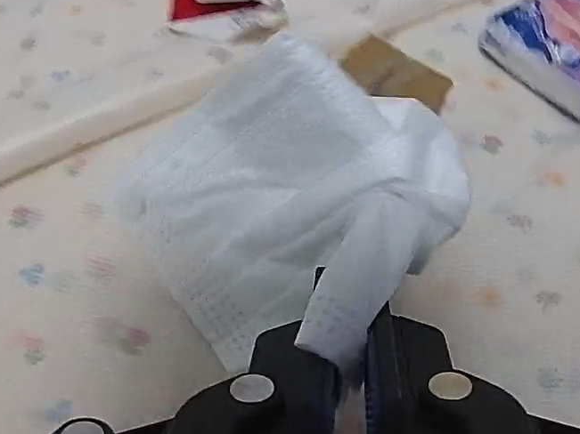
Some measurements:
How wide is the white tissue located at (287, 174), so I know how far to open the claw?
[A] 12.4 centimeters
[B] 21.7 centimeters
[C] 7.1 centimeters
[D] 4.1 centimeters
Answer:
C
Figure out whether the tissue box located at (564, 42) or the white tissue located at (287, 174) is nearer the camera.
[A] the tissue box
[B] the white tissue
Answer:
B
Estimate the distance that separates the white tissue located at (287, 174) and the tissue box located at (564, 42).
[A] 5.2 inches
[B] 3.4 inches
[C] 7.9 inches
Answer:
A
